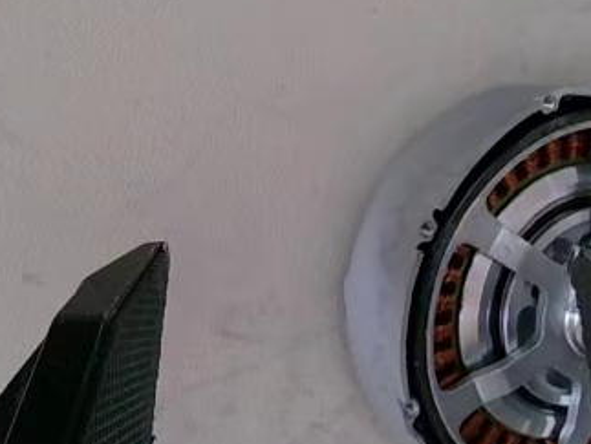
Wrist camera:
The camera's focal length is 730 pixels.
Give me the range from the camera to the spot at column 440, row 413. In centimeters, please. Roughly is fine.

Around 15 cm.

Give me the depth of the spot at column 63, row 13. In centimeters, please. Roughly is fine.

Roughly 14 cm from the viewpoint.

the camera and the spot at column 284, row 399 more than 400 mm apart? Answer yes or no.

no

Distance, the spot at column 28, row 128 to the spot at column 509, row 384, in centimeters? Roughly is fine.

Looks like 11 cm.

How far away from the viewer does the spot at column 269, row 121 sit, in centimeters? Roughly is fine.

Estimated at 16 cm.

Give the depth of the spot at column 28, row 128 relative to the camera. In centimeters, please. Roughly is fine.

Estimated at 14 cm.

